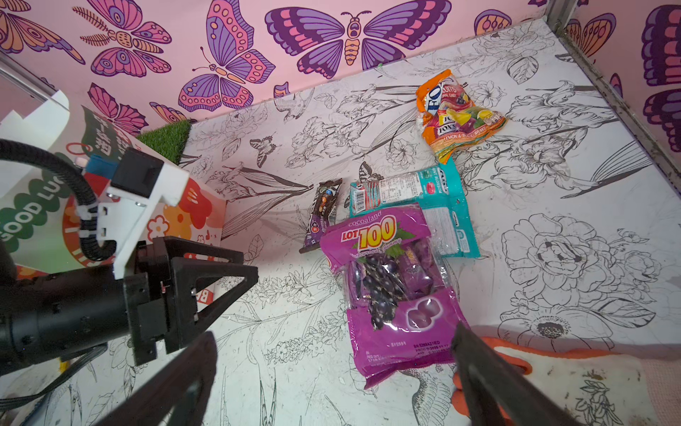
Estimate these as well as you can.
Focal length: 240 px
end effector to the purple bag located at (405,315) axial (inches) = 4
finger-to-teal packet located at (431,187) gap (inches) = 11
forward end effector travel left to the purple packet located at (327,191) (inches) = 12
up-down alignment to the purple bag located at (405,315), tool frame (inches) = 4 down
